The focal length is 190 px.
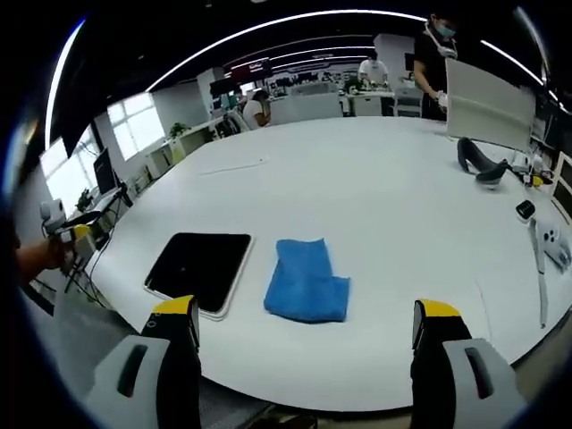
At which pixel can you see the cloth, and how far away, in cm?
(307,281), 23.2 cm

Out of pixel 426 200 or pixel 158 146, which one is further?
pixel 158 146

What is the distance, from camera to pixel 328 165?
0.483 meters

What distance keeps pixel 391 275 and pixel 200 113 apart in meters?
6.064

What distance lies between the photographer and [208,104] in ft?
14.750

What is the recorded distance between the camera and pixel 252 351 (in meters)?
0.181

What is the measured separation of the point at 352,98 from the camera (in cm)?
234.9

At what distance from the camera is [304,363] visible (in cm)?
16.4

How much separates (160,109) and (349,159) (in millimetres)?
5320

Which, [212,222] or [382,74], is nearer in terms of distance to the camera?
[212,222]

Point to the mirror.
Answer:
(199,269)

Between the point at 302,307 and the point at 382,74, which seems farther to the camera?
the point at 382,74

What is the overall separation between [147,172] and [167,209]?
4523 mm

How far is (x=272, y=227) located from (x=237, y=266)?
0.098 m

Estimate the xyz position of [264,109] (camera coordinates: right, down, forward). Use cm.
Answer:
(-39.7, -133.5, 202.5)

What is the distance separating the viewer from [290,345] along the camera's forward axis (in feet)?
0.601

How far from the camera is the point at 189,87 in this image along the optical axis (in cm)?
385.0

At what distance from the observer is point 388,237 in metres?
0.275

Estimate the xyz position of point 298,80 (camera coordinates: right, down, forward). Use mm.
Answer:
(50, -3959, 4405)
